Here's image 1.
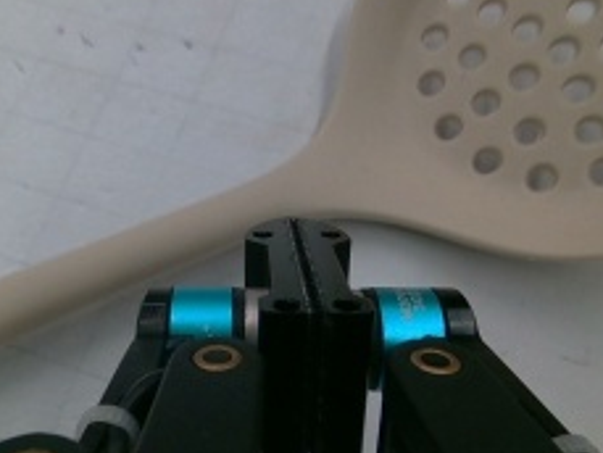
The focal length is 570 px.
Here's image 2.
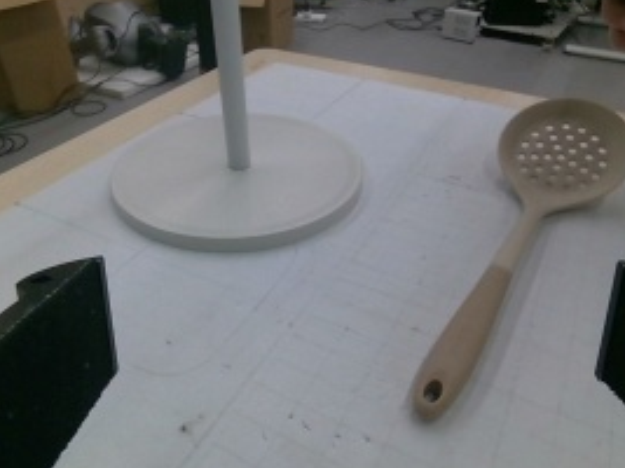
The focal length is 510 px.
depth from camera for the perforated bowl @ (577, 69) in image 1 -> around 12.7 cm
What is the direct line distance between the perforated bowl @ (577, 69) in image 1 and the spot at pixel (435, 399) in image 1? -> around 9.2 cm
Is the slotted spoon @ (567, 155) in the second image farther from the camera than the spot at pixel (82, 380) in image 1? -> yes
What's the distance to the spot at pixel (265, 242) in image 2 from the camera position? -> around 35.8 cm
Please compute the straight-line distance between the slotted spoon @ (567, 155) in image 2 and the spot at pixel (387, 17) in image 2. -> around 331.6 cm
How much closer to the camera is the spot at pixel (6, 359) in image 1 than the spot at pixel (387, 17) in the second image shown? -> 330.8 cm
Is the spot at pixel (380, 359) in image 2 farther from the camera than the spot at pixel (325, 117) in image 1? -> yes
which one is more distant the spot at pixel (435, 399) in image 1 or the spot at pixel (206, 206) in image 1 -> the spot at pixel (206, 206) in image 1
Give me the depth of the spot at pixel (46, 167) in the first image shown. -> around 14.8 cm
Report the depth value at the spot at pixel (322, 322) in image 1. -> around 7.5 cm
